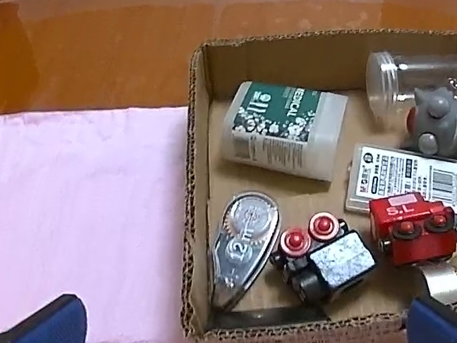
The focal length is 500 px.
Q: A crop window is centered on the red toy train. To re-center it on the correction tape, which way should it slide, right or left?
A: Left.
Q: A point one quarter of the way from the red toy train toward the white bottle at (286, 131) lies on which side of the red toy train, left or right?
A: Left.
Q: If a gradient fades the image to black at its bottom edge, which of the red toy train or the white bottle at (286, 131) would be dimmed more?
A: The red toy train.
